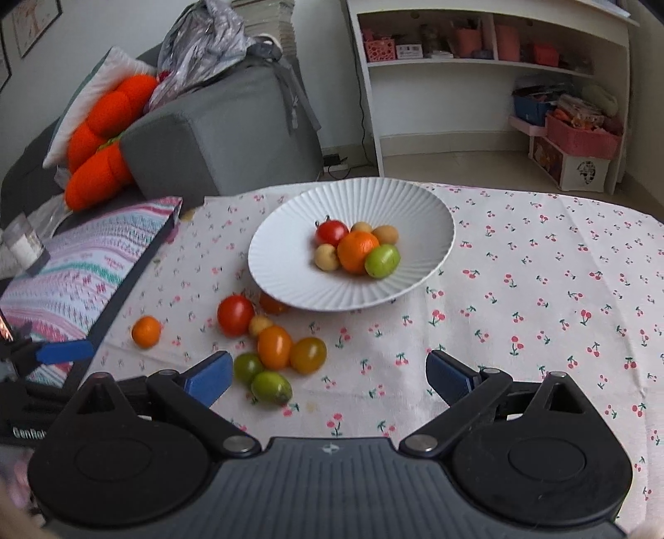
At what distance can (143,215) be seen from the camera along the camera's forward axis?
45.9 centimetres

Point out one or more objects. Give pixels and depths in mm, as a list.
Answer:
- lone orange (145, 331): 298 mm
- white ribbed plate (291, 249): 340 mm

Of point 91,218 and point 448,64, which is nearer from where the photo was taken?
point 91,218

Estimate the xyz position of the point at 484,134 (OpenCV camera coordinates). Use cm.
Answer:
(69.5, -66.7, 114.9)

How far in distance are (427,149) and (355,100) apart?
394 millimetres

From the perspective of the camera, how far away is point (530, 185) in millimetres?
954

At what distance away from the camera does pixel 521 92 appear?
92.2cm

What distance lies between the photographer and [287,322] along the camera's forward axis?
0.30 m

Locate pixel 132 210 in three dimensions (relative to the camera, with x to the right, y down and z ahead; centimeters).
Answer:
(-36.3, -13.3, 47.4)

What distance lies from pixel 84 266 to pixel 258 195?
30.7 centimetres

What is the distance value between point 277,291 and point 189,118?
1.175ft

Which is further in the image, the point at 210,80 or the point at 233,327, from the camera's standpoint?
the point at 210,80

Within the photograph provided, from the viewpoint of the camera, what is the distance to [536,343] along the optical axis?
21.8 centimetres

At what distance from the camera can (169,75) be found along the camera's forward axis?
0.65 m

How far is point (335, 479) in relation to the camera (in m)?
0.05

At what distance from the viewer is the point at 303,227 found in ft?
1.19

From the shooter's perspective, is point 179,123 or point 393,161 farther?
point 393,161

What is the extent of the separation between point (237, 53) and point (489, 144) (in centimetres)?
113.0
